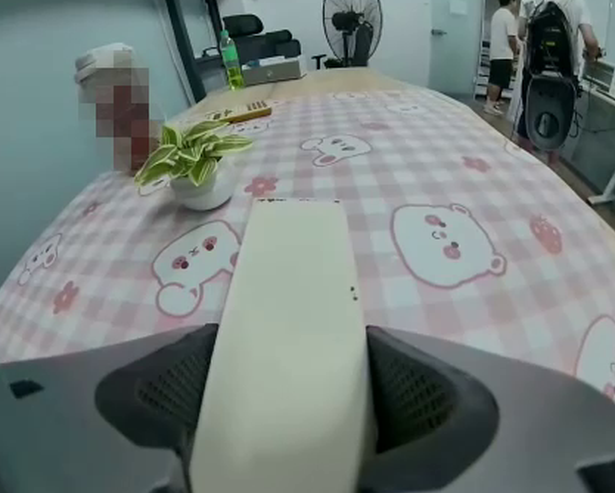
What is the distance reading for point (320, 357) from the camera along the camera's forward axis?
9.4cm

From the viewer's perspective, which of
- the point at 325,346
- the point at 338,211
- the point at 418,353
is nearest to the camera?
the point at 418,353

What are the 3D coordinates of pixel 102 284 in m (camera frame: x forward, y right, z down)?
(0.147, -0.172, 0.037)

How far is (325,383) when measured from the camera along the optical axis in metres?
0.087

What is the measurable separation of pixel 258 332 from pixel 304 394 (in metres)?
0.034

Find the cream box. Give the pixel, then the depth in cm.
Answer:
(282, 309), 10.6 cm

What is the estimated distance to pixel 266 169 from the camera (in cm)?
24.1

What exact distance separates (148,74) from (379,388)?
147.6 cm

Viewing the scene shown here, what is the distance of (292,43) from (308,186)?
2.904m

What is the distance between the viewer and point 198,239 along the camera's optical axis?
0.173 m

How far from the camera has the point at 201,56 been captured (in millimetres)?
1237

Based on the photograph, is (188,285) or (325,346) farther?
(188,285)

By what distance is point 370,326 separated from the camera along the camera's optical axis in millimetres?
101

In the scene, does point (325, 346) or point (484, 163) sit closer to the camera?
point (325, 346)

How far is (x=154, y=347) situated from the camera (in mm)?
69

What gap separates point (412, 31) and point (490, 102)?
145.9 centimetres

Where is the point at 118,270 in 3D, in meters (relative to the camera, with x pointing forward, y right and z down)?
(0.157, -0.161, 0.026)

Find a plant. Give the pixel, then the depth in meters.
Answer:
[189, 155], 0.131 meters

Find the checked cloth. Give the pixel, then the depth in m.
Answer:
[477,192], 0.178 m

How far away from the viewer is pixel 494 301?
0.371 feet
